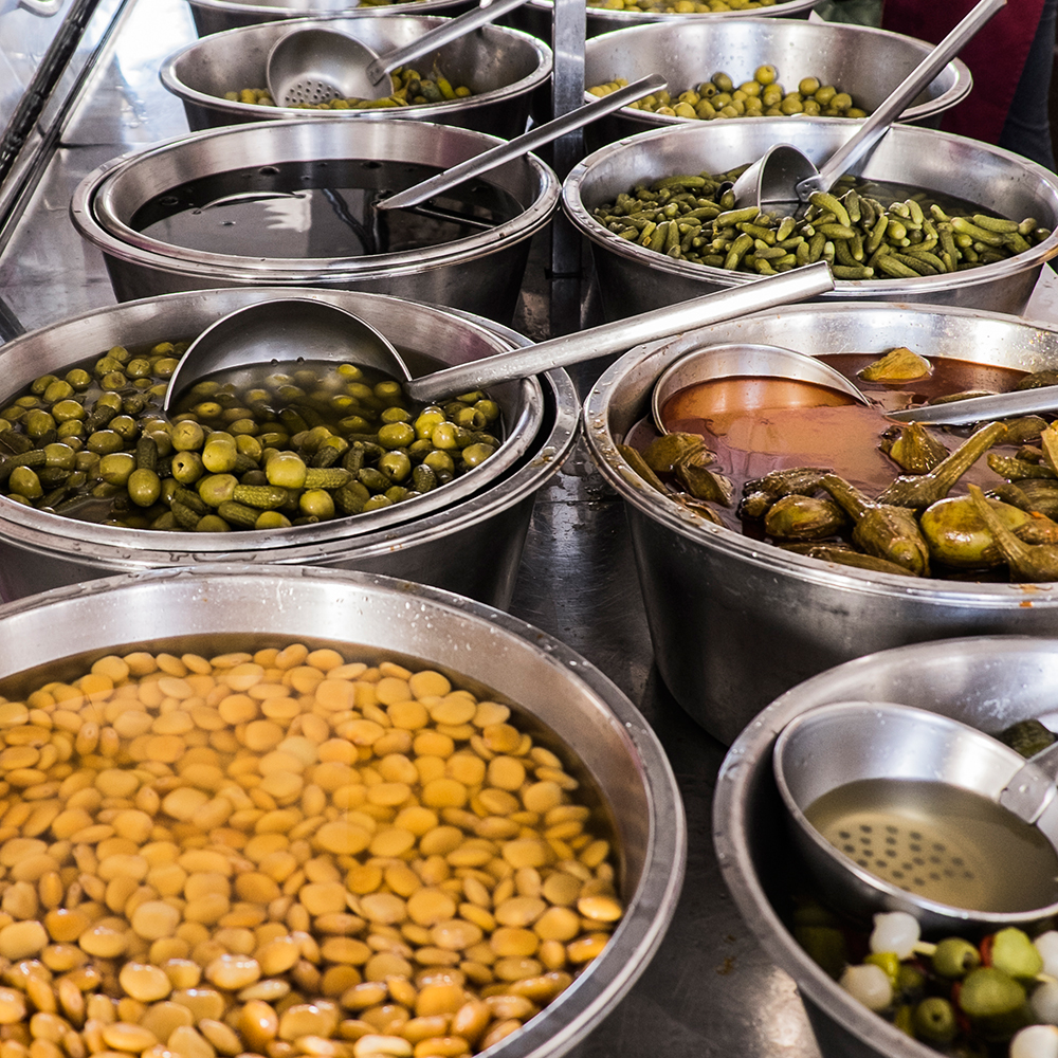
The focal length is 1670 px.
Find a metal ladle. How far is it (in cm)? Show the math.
Location: (368, 346)
Opposite edges: (172, 372), (828, 288)
Apparent size = sqrt((828 - 172)^2 + (372 - 288)^2) = 661 px
Real size: about 35.8 cm
Depth = focal length * real size / apparent size = 1670 * 35.8 / 661 = 90.4 cm
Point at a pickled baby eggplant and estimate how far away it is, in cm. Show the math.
Location: (942, 472)
Opposite edges: (880, 503), (1005, 427)
Apparent size = sqrt((1005 - 880)^2 + (503 - 427)^2) = 146 px
Real size: about 7.2 cm
Depth = focal length * real size / apparent size = 1670 * 7.2 / 146 = 82.4 cm
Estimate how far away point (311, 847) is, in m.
0.665
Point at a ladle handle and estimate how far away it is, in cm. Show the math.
Location: (626, 331)
Opposite edges: (407, 391), (830, 274)
Apparent size = sqrt((830 - 407)^2 + (391 - 274)^2) = 439 px
Real size: about 21.9 cm
Depth = focal length * real size / apparent size = 1670 * 21.9 / 439 = 83.3 cm
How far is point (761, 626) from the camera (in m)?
0.767
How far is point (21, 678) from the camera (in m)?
0.711
